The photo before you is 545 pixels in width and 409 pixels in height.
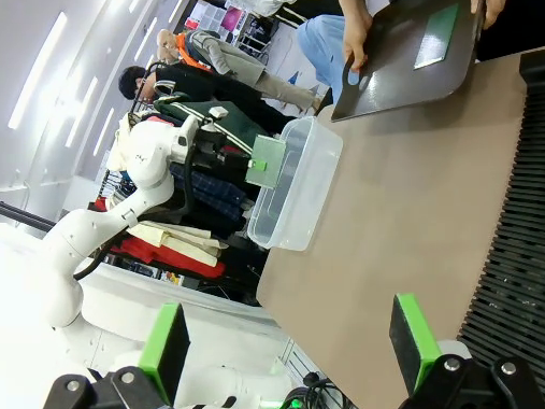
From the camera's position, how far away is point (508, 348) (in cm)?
34.6

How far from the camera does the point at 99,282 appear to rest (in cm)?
179.8

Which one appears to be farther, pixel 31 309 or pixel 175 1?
pixel 175 1

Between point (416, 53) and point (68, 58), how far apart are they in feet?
12.28

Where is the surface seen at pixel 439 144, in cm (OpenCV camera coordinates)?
(27.6, -9.8, 60.0)

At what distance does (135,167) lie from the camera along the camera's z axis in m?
0.91

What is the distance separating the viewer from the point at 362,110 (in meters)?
0.73

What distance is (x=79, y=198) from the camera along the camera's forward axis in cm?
480.6

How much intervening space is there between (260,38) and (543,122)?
5.56 metres

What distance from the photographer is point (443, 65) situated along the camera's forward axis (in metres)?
0.54

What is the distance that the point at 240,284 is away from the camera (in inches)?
89.06

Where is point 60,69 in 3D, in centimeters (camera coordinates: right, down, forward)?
(-209.3, -131.2, 328.1)

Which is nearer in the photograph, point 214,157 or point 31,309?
point 214,157

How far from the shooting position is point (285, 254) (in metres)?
1.02

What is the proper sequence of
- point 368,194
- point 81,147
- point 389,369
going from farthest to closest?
1. point 81,147
2. point 368,194
3. point 389,369

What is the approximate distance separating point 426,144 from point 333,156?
298 millimetres

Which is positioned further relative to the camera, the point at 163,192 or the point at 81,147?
the point at 81,147

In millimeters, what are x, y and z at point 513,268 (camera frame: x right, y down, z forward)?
(272, 74, 379)

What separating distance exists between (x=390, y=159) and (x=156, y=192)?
561 mm

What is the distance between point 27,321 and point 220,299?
112.5 centimetres

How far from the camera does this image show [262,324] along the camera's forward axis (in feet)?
6.74

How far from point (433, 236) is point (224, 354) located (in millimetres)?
1441

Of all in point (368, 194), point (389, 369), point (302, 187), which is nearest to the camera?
point (389, 369)
